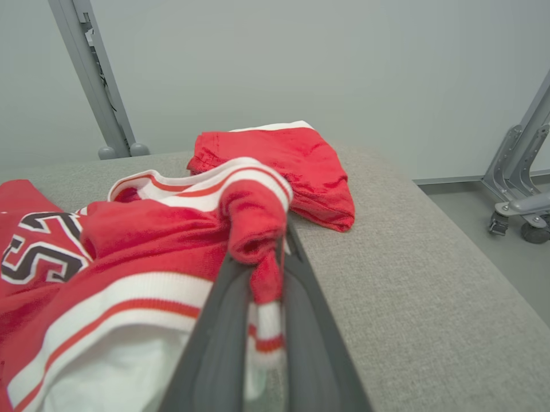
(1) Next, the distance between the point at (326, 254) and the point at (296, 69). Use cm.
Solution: 46.9 cm.
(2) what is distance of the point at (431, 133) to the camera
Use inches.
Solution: 28.4 in.
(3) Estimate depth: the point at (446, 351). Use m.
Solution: 0.174 m.
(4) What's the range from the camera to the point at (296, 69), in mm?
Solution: 569 mm.
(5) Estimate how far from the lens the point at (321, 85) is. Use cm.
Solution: 60.0 cm.
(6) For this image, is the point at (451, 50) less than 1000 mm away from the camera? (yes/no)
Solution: Yes.
